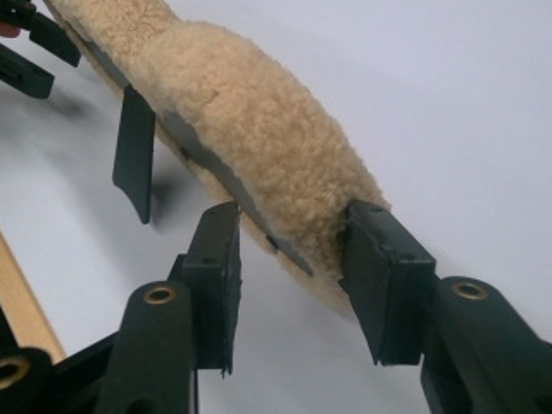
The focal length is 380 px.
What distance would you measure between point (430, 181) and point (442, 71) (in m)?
0.107

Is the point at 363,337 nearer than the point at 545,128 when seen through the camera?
Yes

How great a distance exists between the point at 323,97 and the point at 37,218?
0.225m

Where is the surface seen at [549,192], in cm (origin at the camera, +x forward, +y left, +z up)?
(22.0, -15.6, 0.8)

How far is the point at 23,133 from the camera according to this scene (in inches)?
12.18

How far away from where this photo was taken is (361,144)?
255 millimetres

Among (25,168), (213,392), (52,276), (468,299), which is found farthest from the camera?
(25,168)

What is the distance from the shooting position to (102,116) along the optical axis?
1.010 ft

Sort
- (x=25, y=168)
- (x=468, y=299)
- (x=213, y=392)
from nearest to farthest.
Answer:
(x=468, y=299), (x=213, y=392), (x=25, y=168)

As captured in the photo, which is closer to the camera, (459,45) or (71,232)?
(71,232)

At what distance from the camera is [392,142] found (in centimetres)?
25.3

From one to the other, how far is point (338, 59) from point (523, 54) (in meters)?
0.136

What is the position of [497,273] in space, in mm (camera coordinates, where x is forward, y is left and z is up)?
(198, -115, -34)

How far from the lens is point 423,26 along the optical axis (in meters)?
0.321

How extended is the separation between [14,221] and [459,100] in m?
0.325

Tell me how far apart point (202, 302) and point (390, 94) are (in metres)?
0.251

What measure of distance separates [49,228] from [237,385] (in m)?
0.168

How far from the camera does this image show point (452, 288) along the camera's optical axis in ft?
0.235

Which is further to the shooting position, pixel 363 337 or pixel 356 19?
pixel 356 19

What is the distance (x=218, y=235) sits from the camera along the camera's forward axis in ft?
0.277

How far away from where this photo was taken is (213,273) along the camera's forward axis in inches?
2.79

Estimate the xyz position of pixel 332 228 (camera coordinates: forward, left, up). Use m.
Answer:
(0.103, -0.015, -0.006)

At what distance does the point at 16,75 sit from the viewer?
0.253m
